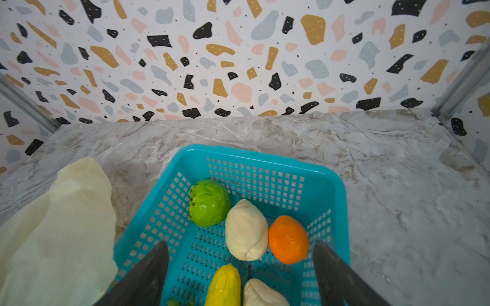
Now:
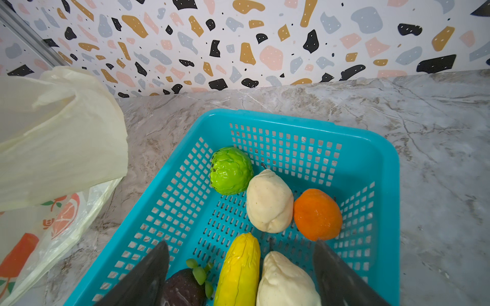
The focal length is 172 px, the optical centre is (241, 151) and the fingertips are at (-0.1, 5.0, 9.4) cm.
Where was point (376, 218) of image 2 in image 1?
[333, 239]
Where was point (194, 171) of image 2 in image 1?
[172, 206]
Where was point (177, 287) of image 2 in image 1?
out of view
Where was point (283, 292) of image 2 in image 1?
out of view
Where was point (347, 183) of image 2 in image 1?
[311, 207]
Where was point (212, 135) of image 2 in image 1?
[190, 169]
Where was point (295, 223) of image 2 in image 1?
[270, 248]
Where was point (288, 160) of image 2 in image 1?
[261, 189]
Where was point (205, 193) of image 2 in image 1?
[183, 227]
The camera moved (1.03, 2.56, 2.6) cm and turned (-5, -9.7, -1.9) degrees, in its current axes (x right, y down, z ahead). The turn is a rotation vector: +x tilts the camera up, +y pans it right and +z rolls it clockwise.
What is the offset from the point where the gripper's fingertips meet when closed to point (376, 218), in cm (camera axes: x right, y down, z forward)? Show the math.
In image 1: (333, 239)
Lens distortion: small, but non-square pixels can throw off triangulation
Estimated depth ≈ 15.1 cm
Right of the camera ≈ 11.9 cm
Down from the camera ≈ 5.6 cm
From the fingertips = (right, down, depth) - fingertips = (11.9, 5.6, 15.1) - (-0.1, 5.0, 9.4) = (12.0, 0.6, 5.7) cm
Would the fingertips close on that exact spot? no
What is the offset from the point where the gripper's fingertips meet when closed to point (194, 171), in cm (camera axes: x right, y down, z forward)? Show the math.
In image 1: (172, 206)
Lens distortion: small, but non-square pixels can throw off triangulation
Estimated depth ≈ 27.1 cm
Right of the camera = (x - centre x) · depth / focal length = (194 - 241) · 27.1 / 172 = -7.4 cm
Down from the camera = (y - centre y) · depth / focal length = (171 - 151) · 27.1 / 172 = 3.2 cm
From the fingertips = (right, down, depth) - fingertips = (-7.4, 3.2, 27.1) - (-0.1, 5.0, 9.4) = (-7.3, -1.8, 17.7) cm
Would the fingertips close on that exact spot? no
